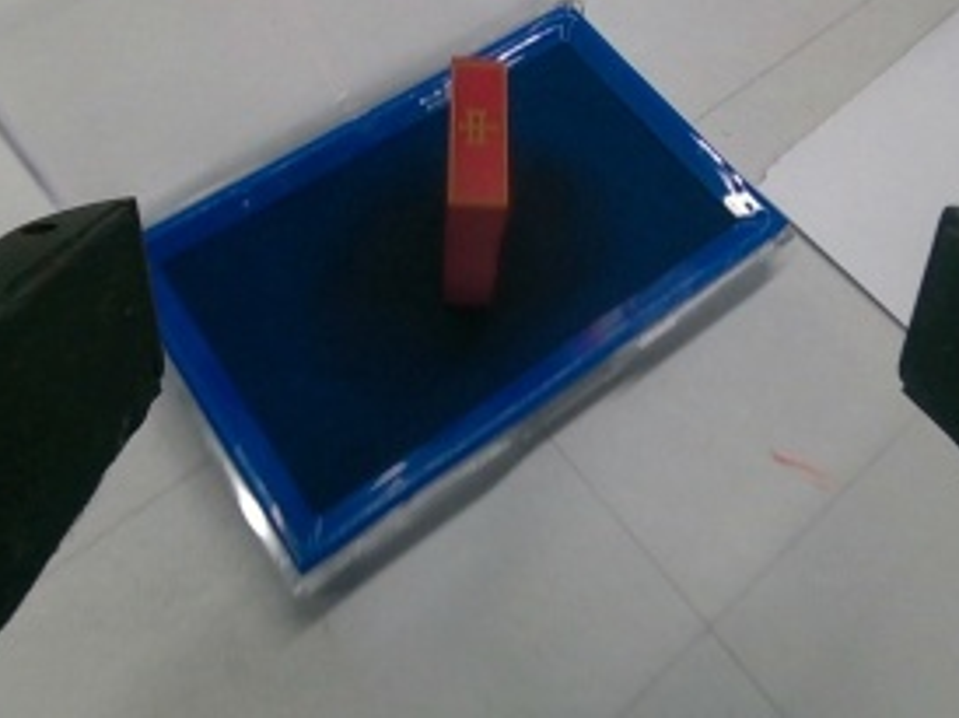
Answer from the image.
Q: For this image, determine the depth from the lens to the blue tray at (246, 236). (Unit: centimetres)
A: 17.1
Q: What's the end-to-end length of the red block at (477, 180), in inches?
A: 2.0
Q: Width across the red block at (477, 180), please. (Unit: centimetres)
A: 1.1
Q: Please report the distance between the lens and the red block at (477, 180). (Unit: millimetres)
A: 129
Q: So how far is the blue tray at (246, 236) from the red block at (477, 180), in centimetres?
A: 6.8
